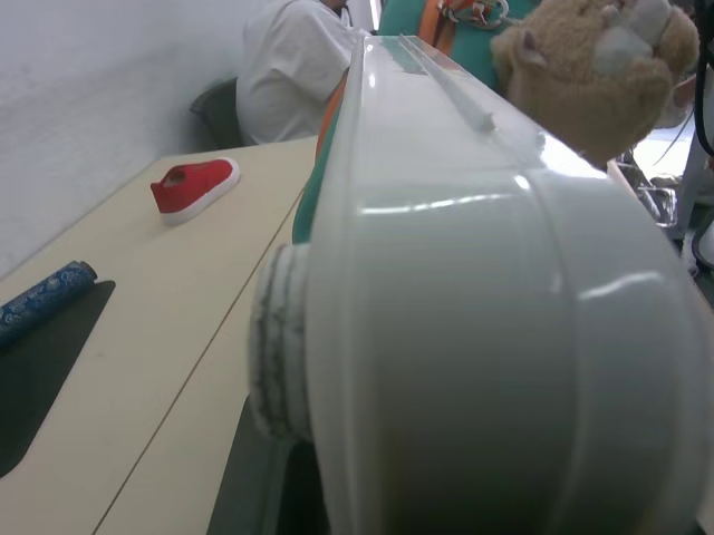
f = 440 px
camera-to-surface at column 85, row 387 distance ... 0.40 metres
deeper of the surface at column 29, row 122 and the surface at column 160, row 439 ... the surface at column 29, row 122
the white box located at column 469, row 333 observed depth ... 0.05 metres
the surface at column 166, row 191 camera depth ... 0.62 metres
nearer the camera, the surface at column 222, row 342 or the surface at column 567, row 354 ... the surface at column 567, row 354
